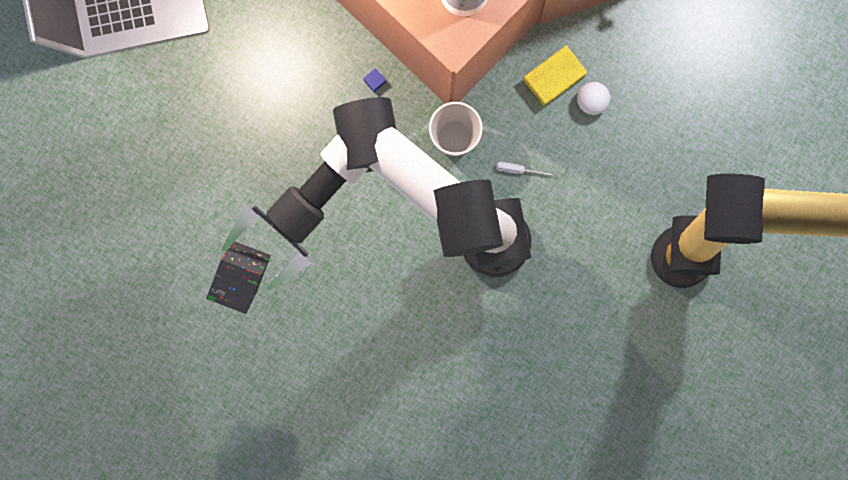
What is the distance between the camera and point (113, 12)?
3547 millimetres

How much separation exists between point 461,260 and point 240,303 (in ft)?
1.723

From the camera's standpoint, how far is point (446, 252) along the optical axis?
10.022 ft

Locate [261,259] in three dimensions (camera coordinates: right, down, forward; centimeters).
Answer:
(-25.7, 3.1, 322.5)

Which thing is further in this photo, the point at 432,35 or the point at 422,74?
the point at 422,74

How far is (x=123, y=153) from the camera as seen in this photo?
3.532m

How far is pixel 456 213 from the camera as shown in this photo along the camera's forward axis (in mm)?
3040

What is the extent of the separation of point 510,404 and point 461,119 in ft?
1.629

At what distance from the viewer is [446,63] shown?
10.601 ft

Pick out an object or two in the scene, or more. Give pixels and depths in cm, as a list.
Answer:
- screwdriver (515, 168): 351.5 cm
- box (238, 277): 311.5 cm

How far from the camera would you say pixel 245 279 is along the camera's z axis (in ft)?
10.221

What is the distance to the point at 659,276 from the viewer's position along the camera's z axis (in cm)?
349.3

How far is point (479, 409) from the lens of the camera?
11.430 feet

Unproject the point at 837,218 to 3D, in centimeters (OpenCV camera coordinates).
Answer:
(58.6, -3.0, 289.4)

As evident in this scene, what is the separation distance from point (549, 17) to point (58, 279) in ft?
3.144

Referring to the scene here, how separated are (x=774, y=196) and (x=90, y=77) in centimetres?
129.0

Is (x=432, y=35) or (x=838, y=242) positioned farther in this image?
(x=838, y=242)
